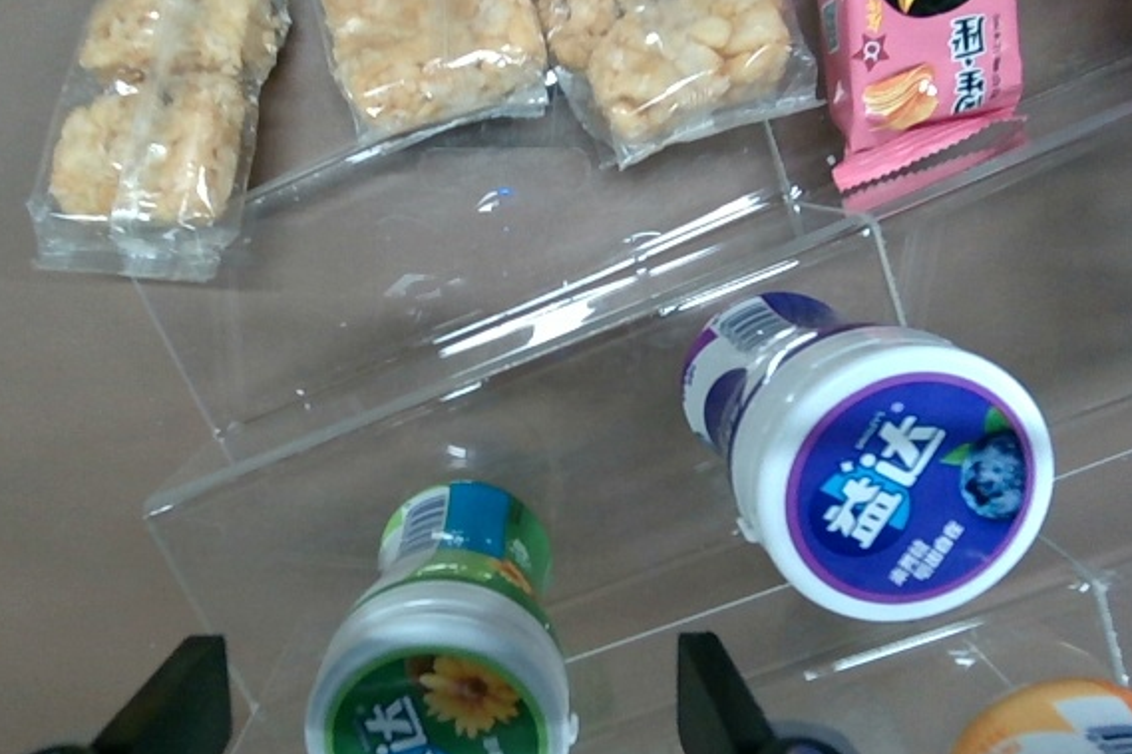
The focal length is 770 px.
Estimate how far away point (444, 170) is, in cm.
29.3
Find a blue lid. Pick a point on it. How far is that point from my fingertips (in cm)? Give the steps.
Where the fingertips would meet: at (459, 642), depth ≈ 15.5 cm
Blue lid: at (892, 472), depth ≈ 13.8 cm
Ahead = object depth − fingertip depth = 13.8 − 15.5 = -1.7 cm
Right of the fingertips ≈ 7.9 cm
Down from the fingertips ≈ -3.6 cm
Distance = √(ahead² + right² + down²) = √((-1.7)² + 7.9² + (-3.6)²) = 8.8 cm
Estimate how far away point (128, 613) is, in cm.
34.1
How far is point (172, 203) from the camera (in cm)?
25.2
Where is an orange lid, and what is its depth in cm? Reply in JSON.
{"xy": [1053, 737], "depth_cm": 15.7}
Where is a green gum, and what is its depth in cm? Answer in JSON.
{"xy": [442, 713], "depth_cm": 15.3}
